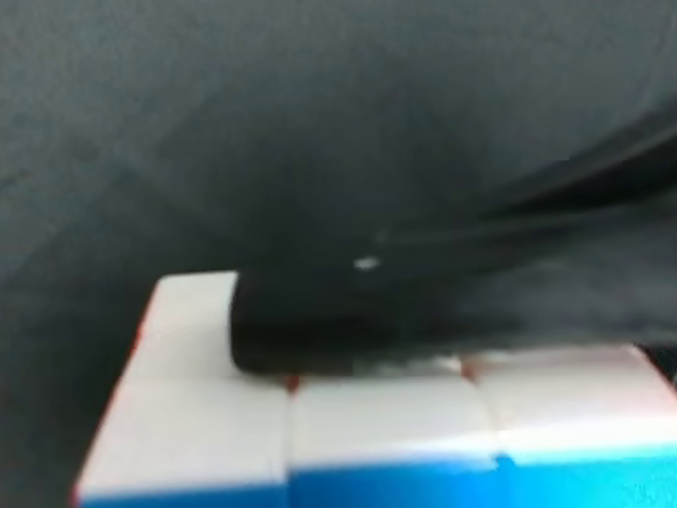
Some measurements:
1. Find the real distance, not the image one, between the surface at (416,64) and the surface at (37,329). Use centimetres.
About 19.8 cm.
2. How far away from the viewer does the surface at (51,397) sit in centimetres?
About 33.1 cm.
3. How far does the camera sit from the surface at (416,64) in centimetres?
About 43.8 cm.
4. Which is the more distant of the surface at (37,329) and the surface at (358,54)?
The surface at (358,54).
5. I'd like the distance from the camera to the surface at (115,186). Use centimetres.
About 35.1 cm.
6. What's the depth to the surface at (210,179) in centimetres?
About 37.3 cm.
7. In three-dimensional space, how far apart are the surface at (358,54) and the surface at (51,397) in centimetres?
About 18.5 cm.
